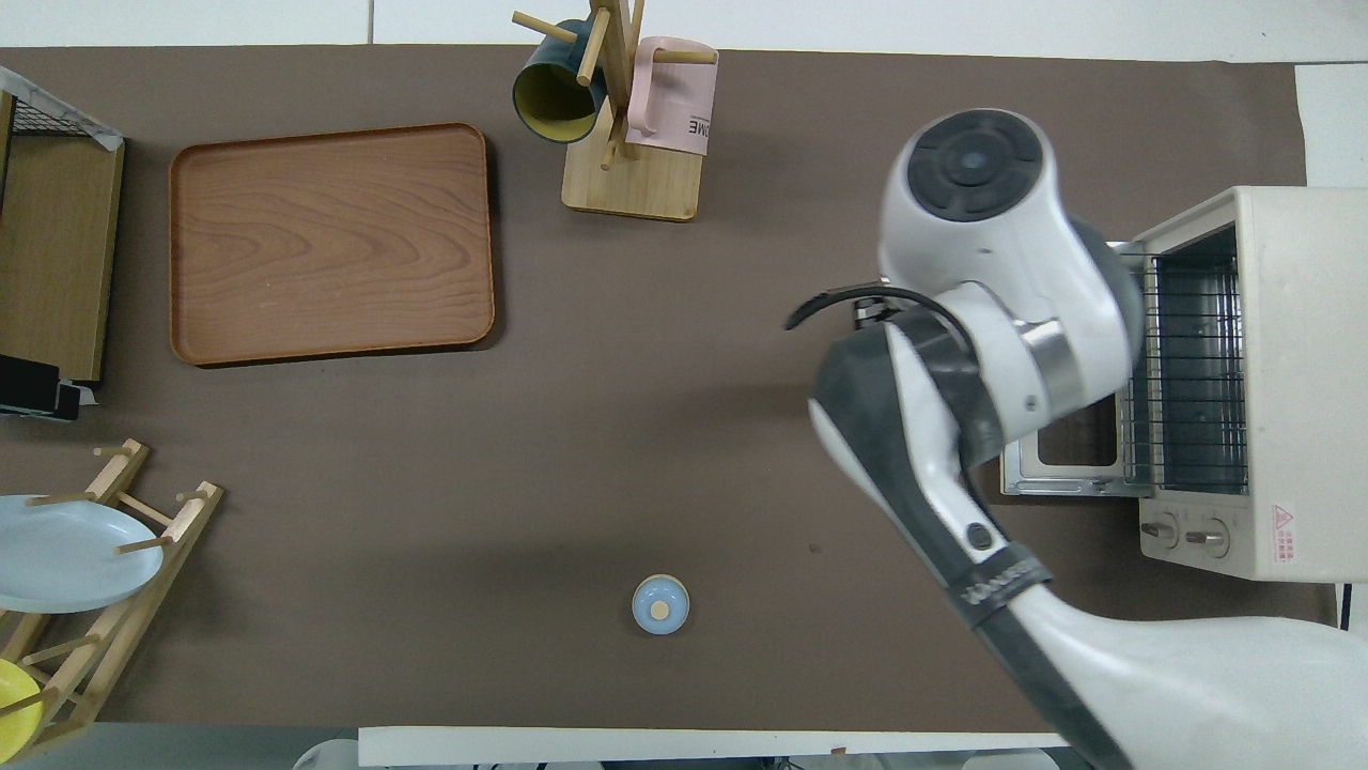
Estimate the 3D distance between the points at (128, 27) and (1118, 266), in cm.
110.6
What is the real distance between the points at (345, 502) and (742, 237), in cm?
55.3
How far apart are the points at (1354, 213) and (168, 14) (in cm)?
129.2
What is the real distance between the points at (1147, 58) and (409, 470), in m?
1.01
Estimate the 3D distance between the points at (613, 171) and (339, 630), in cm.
60.8
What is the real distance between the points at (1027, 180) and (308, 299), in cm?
77.8
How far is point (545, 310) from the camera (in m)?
0.86
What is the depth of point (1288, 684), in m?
0.30
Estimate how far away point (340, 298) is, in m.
0.85
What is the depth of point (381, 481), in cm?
83.9
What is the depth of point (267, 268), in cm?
85.2
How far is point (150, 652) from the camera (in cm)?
81.6
